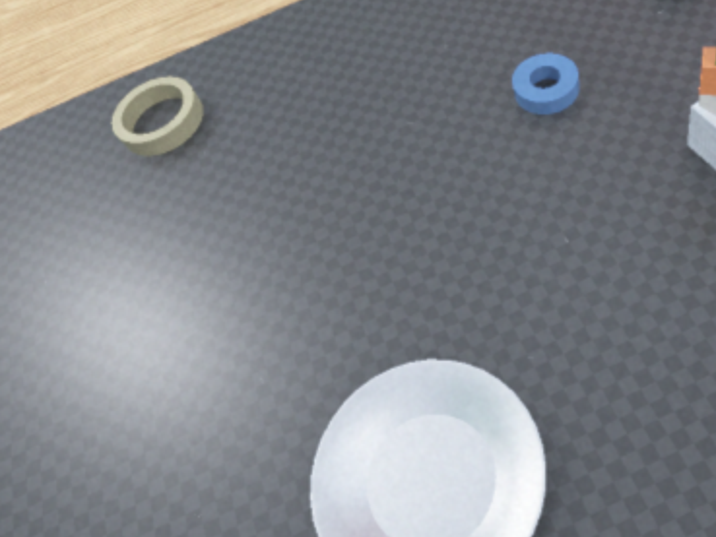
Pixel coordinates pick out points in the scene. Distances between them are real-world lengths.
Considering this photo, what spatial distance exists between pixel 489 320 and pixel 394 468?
0.144 meters

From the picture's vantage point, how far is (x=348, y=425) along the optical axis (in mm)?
608

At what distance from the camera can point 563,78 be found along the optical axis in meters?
0.718

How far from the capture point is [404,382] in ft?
2.006

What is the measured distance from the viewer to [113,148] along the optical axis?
35.04 inches

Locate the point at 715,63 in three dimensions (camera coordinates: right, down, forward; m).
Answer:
(0.284, -0.163, 0.553)

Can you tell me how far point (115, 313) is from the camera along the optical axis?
0.763 m

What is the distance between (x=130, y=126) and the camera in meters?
0.893

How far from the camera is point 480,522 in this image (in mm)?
553

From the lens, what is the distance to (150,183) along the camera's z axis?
0.842m

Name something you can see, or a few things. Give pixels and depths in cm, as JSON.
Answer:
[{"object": "plate", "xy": [427, 483], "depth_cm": 57.9}]

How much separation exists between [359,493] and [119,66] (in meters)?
2.049

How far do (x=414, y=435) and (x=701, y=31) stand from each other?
502mm

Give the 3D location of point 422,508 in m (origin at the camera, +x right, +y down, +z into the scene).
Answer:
(0.049, 0.180, 0.571)
